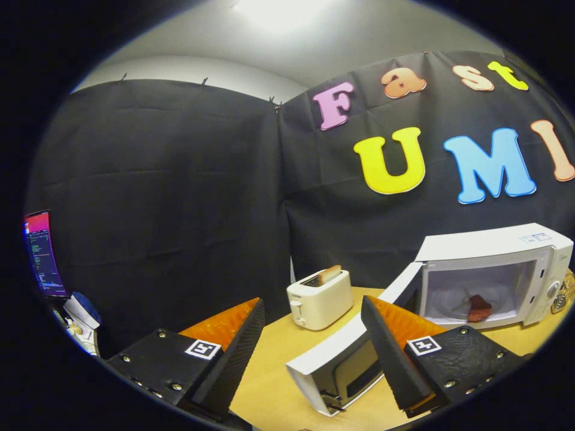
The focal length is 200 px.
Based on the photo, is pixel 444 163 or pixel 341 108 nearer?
pixel 444 163

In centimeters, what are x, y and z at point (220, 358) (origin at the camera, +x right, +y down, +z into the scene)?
(-3.5, 7.5, 6.3)

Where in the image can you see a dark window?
(343, 359)

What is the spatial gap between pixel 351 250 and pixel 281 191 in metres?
0.52

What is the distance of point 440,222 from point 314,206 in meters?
0.61

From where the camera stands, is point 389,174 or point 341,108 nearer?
point 389,174

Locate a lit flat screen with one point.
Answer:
[42,254]

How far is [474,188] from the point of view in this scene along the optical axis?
1.499ft

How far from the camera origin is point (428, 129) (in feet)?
1.87

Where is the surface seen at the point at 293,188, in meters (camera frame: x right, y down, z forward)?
(0.032, -0.169, 1.052)

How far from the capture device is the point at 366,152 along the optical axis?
790 millimetres

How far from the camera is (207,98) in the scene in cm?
81.8

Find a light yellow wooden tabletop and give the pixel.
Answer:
(274,373)

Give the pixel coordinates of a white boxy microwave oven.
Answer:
(493, 275)

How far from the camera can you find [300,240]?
1023 mm

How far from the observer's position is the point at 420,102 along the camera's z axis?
0.57 metres

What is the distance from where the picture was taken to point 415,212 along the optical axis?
650 mm

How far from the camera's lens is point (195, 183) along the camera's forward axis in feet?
2.56

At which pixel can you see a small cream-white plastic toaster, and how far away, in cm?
[320, 297], 47.8 cm

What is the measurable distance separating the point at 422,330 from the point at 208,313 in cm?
88.6

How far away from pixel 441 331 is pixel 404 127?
883 millimetres

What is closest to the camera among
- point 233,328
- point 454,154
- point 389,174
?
point 233,328
